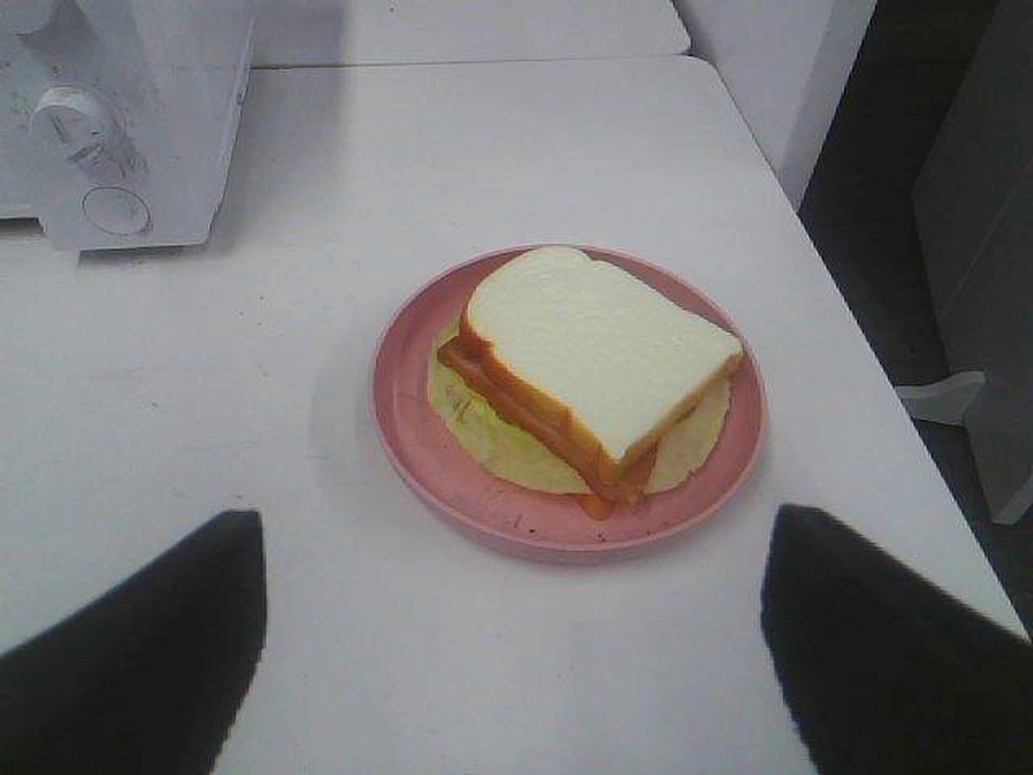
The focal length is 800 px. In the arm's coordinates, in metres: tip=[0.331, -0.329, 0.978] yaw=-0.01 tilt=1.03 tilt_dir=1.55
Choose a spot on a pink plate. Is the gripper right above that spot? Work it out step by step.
Pink plate: at (402, 422)
Spot straight below the gripper: below the image
Error right in the image ≈ -0.048 m
Error up in the image ≈ 0.190 m
Image right, in the arm's axes = (cos(yaw), sin(yaw)) = (cos(-0.01), sin(-0.01)) = (1.000, -0.010)
Image up, in the arm's axes = (-sin(yaw), cos(yaw)) = (0.010, 1.000)
Move = error right × image right + error up × image up = -0.048 × (1.000, -0.010) + 0.190 × (0.010, 1.000) = (-0.046, 0.190) m
Goal = tip + move = (0.331, -0.329) + (-0.046, 0.190) = (0.285, -0.139) m
Distance to move = √((-0.046)² + 0.190²) = 0.195 m
Lined up (within 0.02 m)? 0.195 ≥ 0.02, so no
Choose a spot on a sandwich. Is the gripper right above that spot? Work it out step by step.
Sandwich: at (594, 365)
Spot straight below the gripper: below the image
Error right in the image ≈ 0.050 m
Error up in the image ≈ 0.196 m
Image right, in the arm's axes = (cos(yaw), sin(yaw)) = (cos(-0.01), sin(-0.01)) = (1.000, -0.010)
Image up, in the arm's axes = (-sin(yaw), cos(yaw)) = (0.010, 1.000)
Move = error right × image right + error up × image up = 0.050 × (1.000, -0.010) + 0.196 × (0.010, 1.000) = (0.052, 0.196) m
Goal = tip + move = (0.331, -0.329) + (0.052, 0.196) = (0.383, -0.133) m
Distance to move = √(0.052² + 0.196²) = 0.203 m
Lined up (within 0.02 m)? 0.203 ≥ 0.02, so no
